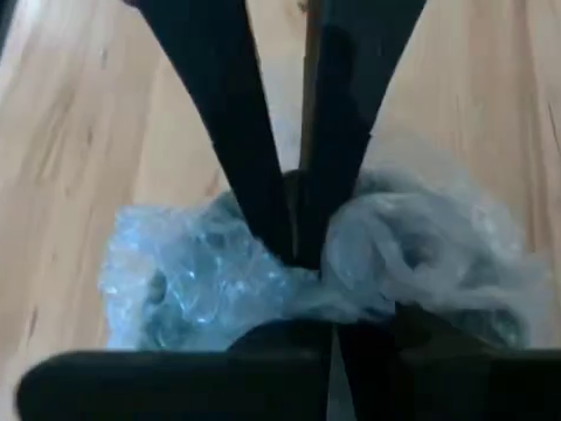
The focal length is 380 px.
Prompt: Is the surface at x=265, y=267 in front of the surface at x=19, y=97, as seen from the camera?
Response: yes

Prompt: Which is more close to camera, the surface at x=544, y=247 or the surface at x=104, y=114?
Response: surface at x=544, y=247

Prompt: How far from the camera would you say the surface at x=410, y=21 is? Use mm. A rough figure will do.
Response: 64

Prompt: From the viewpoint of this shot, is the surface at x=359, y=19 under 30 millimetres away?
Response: no

